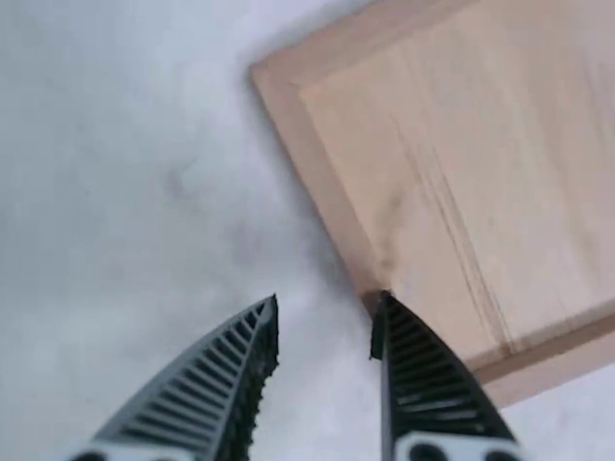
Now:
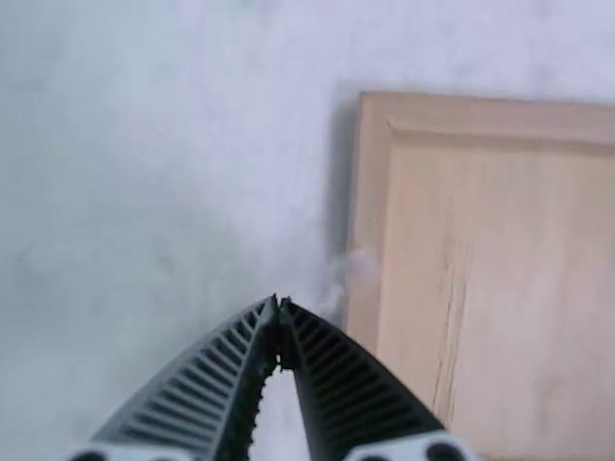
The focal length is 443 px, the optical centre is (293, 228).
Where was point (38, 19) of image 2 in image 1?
out of view
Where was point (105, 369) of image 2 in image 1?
[225, 295]
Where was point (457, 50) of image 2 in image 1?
out of view
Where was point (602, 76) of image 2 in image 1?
out of view
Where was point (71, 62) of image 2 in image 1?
out of view
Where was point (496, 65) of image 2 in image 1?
out of view
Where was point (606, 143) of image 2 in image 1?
out of view
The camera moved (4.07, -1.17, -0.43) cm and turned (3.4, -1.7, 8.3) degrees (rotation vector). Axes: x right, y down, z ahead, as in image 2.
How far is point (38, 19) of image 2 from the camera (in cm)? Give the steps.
Same point in image 1: out of view, so can't triangulate
Estimated depth ≈ 10.7 cm
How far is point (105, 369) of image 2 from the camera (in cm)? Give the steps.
Same point in image 1: (225, 295)
Lens distortion: small
Corrected for the turn = (225, 295) rotated by (-3.4, 1.7, -8.3) degrees = (250, 330)
Disparity in x = 250 - 105 = 145 px
Pixels from centre = 250 - 293 = -43 px
Depth = (focal length × move right - pixels from centre × move ahead) / disparity = (443 × 4.07 - (-43) × (-0.43)) / 145 = (1803.01 - 18.49) / 145 = 1784.52 / 145 = 12.3 cm
